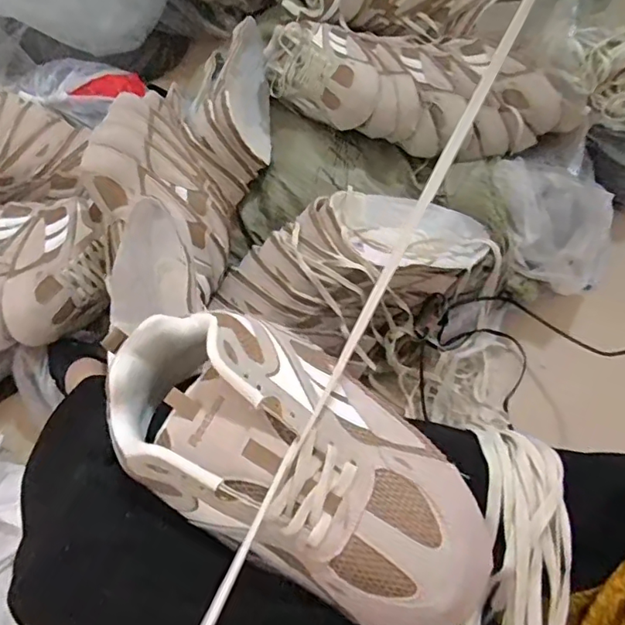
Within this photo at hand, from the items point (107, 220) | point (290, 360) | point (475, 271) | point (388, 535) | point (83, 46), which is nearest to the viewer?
point (388, 535)

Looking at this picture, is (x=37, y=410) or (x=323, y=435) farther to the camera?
(x=37, y=410)

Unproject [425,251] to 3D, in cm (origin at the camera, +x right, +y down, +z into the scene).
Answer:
(15.7, -8.9, 73.5)

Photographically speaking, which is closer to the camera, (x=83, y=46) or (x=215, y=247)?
(x=215, y=247)

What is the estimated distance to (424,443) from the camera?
36.0 cm

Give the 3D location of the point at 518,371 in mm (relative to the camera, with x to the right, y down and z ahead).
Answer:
(297, 80, 788)

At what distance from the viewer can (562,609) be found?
0.336 meters

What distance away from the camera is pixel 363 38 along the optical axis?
0.777 meters

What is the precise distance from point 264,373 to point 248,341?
2.9 centimetres

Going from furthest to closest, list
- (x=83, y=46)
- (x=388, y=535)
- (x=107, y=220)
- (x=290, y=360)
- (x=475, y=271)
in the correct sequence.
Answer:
(x=83, y=46) → (x=475, y=271) → (x=107, y=220) → (x=290, y=360) → (x=388, y=535)

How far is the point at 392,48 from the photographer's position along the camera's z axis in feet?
2.527

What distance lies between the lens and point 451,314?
0.761 metres

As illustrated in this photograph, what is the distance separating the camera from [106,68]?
0.842 meters

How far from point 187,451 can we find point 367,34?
0.713 metres

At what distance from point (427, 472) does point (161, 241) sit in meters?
0.369

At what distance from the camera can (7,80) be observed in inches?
34.81

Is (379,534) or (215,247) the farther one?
(215,247)

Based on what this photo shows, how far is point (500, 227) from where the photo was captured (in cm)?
71.2

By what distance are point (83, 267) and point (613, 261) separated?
2.662 ft

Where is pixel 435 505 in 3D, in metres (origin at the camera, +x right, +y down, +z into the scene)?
(0.071, 0.111, 0.328)

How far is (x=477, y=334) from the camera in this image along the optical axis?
0.772m

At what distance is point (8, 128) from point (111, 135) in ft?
0.680

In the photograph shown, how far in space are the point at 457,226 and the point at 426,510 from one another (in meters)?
0.515
